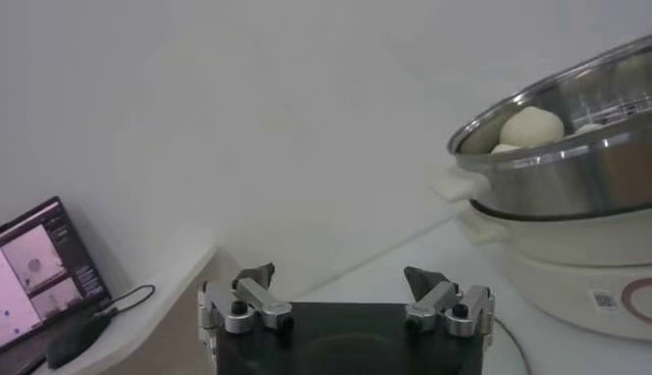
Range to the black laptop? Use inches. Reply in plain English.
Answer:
That's 29.2 inches.
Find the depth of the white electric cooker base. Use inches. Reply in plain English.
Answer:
I'd say 12.2 inches.
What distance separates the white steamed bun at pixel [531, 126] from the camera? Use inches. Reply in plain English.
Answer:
About 17.1 inches.
